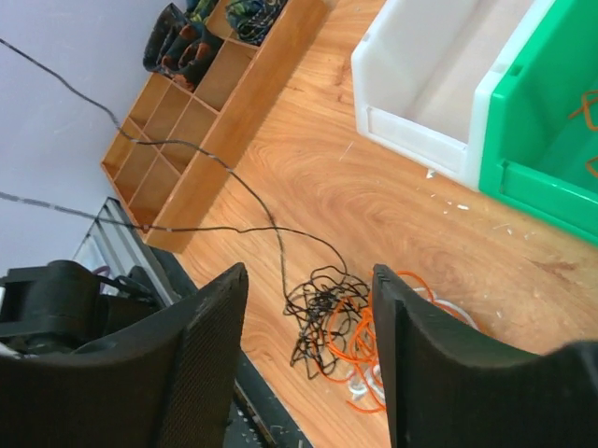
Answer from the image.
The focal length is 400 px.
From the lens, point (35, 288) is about 39 cm away.
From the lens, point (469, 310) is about 26 cm away.
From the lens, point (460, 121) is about 30 cm away.
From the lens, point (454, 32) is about 33 cm away.
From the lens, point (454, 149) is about 25 cm away.
